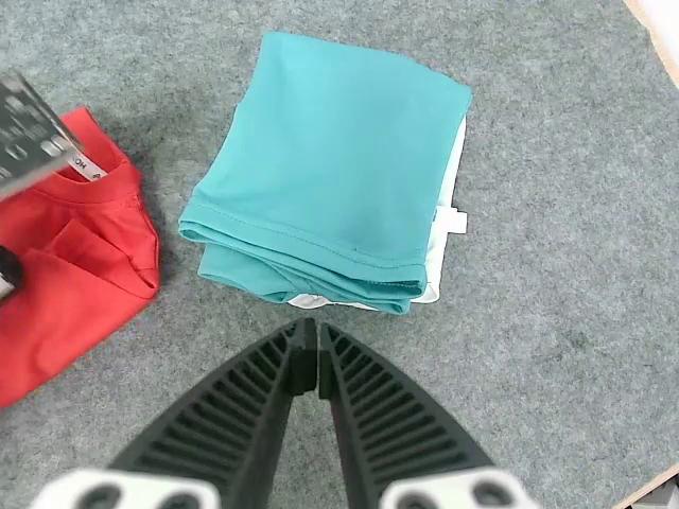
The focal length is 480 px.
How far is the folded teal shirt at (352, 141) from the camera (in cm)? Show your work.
Actual size ≈ 17.6 cm
Opposite edges: (293, 305), (385, 52)
Apparent size = √((385 - 293)² + (305 - 52)²) = 269 px
Distance from the camera = focal length × actual size / apparent size = 480 × 17.6 / 269 = 31.4 cm
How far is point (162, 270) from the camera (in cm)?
29.9
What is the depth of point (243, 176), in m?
0.281
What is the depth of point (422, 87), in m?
0.311
